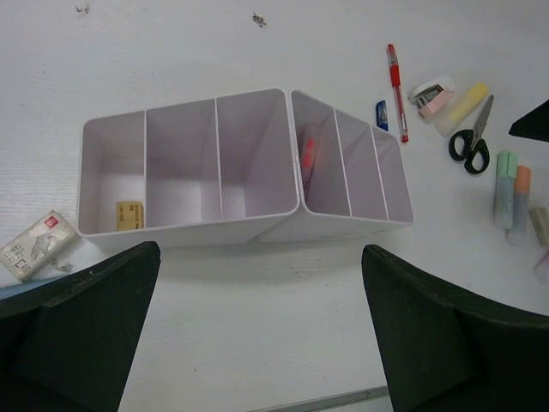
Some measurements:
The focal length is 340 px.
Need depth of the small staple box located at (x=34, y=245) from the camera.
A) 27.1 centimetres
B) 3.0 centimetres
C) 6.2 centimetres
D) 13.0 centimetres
A)
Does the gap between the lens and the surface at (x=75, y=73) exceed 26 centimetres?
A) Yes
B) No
A)
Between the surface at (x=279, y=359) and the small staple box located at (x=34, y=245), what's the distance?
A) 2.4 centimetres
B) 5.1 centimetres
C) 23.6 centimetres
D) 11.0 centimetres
C)
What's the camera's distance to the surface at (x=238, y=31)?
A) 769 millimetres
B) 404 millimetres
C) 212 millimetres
B)
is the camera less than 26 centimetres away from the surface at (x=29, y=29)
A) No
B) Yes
A)
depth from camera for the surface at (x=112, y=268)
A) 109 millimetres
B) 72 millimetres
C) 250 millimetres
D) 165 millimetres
A)
